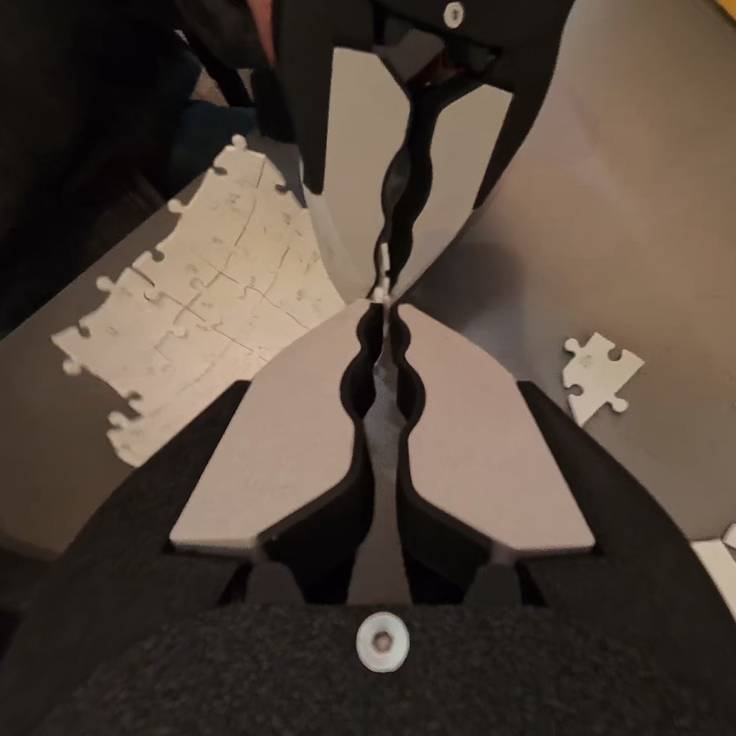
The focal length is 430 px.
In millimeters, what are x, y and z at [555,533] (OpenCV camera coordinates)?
(29, 25, 65)

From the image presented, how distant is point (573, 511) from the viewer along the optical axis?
0.07 meters

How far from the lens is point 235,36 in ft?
0.69

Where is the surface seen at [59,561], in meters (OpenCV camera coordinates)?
(-0.043, 0.027, 0.065)

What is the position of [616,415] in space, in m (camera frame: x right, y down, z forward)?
(0.106, 0.020, 0.178)

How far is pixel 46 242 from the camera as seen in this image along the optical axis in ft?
1.09

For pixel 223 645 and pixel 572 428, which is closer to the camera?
pixel 223 645

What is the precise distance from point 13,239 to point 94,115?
0.10 m

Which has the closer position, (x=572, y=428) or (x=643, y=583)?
(x=643, y=583)

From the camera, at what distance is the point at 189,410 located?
22.3 centimetres

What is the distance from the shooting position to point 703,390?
17.2 cm

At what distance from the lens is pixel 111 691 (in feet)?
0.16

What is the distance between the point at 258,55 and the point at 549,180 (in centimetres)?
16.9

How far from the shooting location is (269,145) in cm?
25.1

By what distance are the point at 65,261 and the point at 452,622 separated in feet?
1.29

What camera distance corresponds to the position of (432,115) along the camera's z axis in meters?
0.13

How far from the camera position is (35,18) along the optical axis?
9.81 inches

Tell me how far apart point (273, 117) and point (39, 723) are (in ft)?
0.53

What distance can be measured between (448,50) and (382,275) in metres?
0.08

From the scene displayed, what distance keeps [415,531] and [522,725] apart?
0.103 feet
